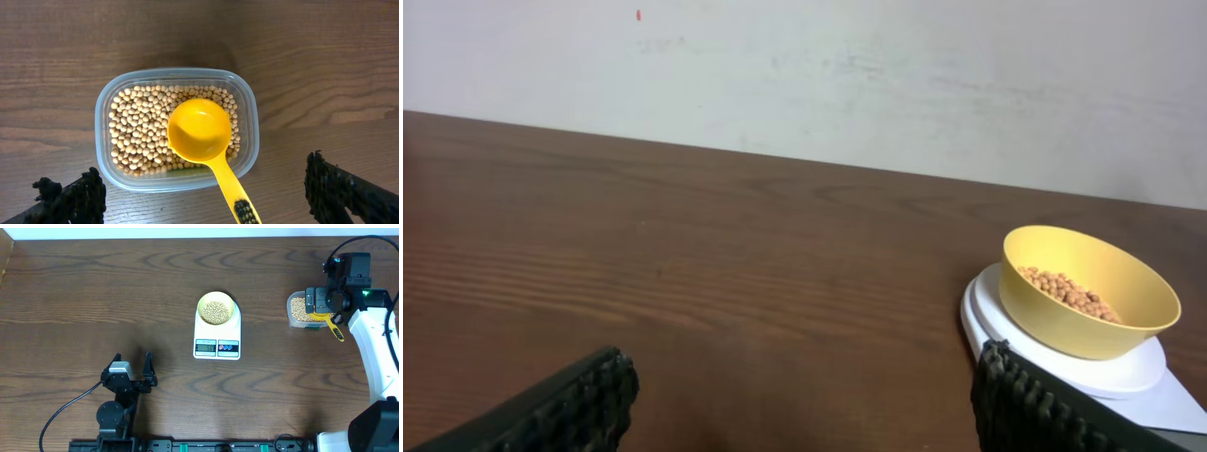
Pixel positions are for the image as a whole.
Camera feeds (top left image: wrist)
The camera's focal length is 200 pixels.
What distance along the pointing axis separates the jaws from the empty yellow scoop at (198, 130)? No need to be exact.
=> About 4 in.
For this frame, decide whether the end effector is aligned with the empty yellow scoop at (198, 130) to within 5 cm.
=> Yep.
